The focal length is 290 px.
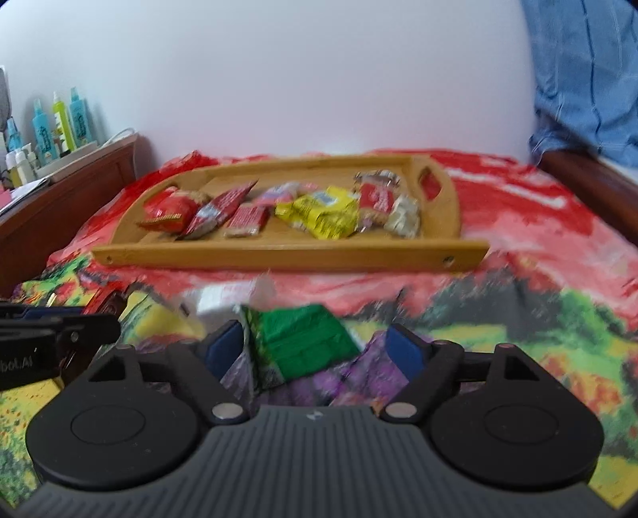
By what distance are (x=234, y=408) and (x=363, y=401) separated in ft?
0.331

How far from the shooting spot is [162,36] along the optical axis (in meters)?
0.499

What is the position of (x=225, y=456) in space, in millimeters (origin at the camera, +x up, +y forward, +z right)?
(-36, 42, -16)

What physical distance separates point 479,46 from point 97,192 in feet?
2.833

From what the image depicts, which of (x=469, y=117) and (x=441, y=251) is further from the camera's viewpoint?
(x=469, y=117)

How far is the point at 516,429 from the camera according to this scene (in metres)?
0.042

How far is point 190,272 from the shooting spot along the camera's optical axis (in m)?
0.248

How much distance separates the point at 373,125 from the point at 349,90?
0.296 feet

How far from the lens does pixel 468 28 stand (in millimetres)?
411

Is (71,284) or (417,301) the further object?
(71,284)

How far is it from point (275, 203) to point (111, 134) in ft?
2.398

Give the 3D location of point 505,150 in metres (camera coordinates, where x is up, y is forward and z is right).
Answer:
(0.231, 0.537, 0.425)

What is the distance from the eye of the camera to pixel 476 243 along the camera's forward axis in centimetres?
19.1

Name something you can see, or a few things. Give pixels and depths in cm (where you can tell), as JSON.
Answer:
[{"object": "white packet", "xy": [227, 297]}, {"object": "green packet", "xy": [303, 345], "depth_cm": 14.9}]

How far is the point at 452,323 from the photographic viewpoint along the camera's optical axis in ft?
0.564

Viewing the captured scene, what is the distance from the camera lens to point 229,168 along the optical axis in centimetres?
45.2

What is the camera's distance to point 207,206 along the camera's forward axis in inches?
11.87

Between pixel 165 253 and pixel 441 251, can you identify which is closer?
pixel 441 251
